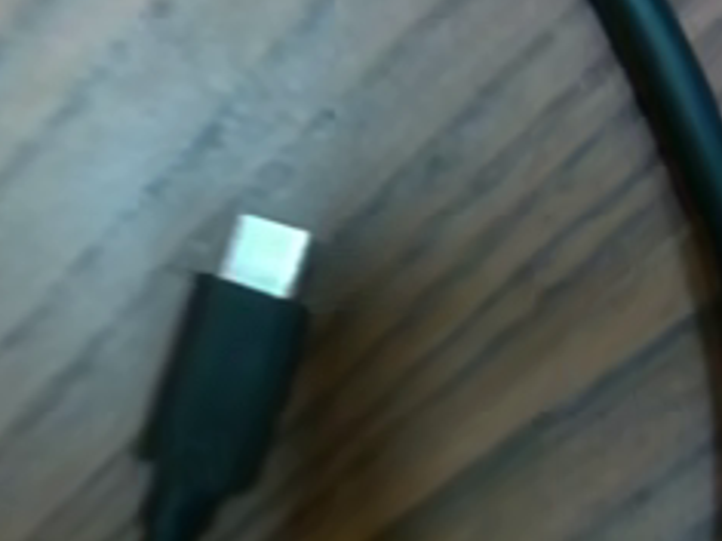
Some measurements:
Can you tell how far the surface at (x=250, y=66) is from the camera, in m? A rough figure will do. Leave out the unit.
0.11
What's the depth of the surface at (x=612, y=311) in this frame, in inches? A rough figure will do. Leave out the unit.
4
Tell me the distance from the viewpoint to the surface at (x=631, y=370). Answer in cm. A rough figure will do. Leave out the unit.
11
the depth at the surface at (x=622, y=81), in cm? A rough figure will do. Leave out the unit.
11
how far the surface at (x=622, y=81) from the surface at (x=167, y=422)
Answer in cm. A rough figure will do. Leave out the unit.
6
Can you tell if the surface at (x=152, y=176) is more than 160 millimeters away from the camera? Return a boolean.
False
